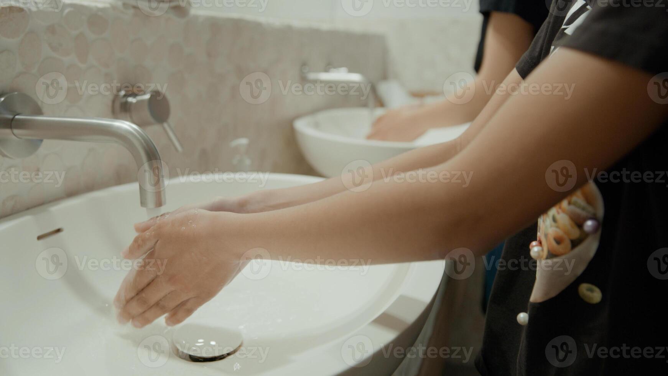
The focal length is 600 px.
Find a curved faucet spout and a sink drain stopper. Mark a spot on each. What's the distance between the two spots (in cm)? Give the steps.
Curved faucet spout: pixel (103, 135), depth: about 56.1 cm
Sink drain stopper: pixel (206, 342), depth: about 60.2 cm
Offset across the image: about 22.4 cm
Depth offset = 60.2 - 56.1 = 4.1 cm
Straight-line distance = sqrt(offset across the image^2 + depth offset^2) = sqrt(22.4^2 + 4.1^2) = 22.8 cm
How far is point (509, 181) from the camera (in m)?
0.40
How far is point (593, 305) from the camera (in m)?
0.49
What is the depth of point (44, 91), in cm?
64.7
